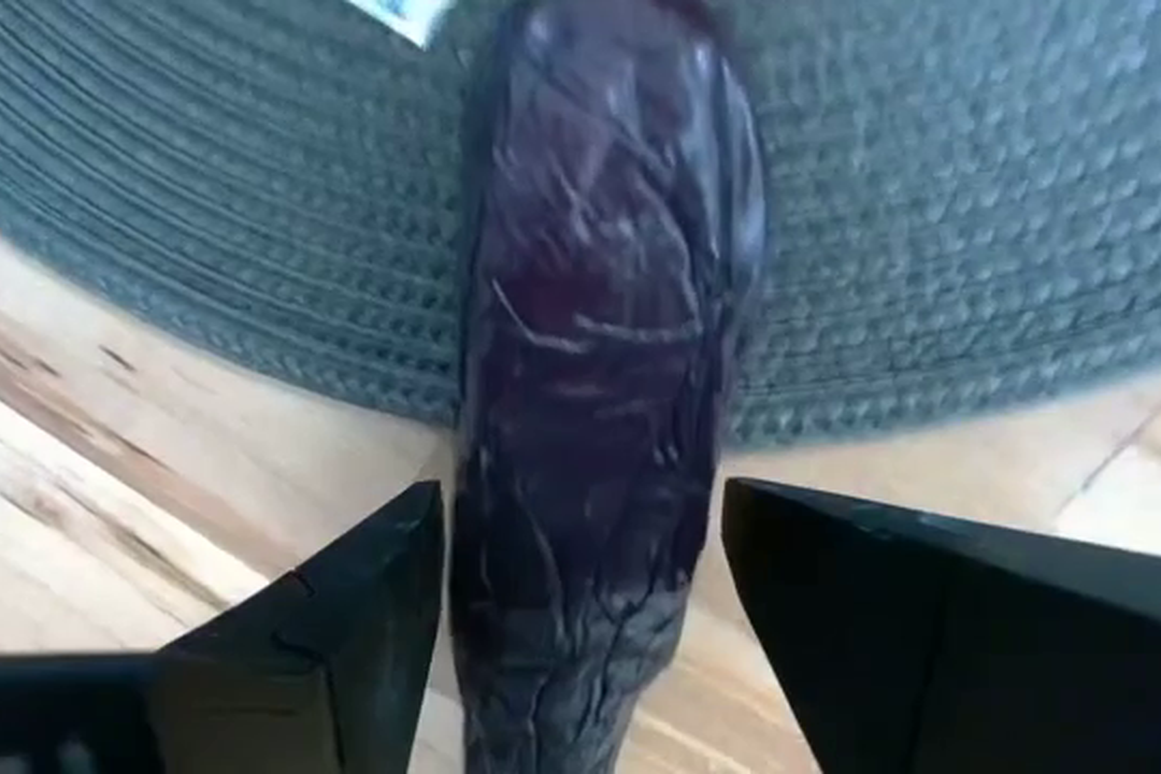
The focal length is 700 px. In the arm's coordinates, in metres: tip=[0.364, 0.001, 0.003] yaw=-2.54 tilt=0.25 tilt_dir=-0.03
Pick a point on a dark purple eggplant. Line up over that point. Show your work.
Dark purple eggplant: pixel (607, 366)
Where the gripper would land: (592, 506)
Offset right in the picture ≈ 0.003 m
Offset up in the picture ≈ 0.026 m
Picture right, in the arm's axes = (cos(yaw), sin(yaw)) = (cos(-2.54), sin(-2.54)) = (-0.824, -0.566)
Picture up, in the arm's axes = (-sin(yaw), cos(yaw)) = (0.566, -0.824)
Move = offset right × picture right + offset up × picture up = 0.003 × (-0.824, -0.566) + 0.026 × (0.566, -0.824) = (0.012, -0.023) m
Target = tip + move = (0.364, 0.001) + (0.012, -0.023) = (0.376, -0.022) m
Distance to move = √(0.012² + (-0.023)²) = 0.026 m
Lined up to begin with (within 0.02 m)? 0.026 ≥ 0.02, so no
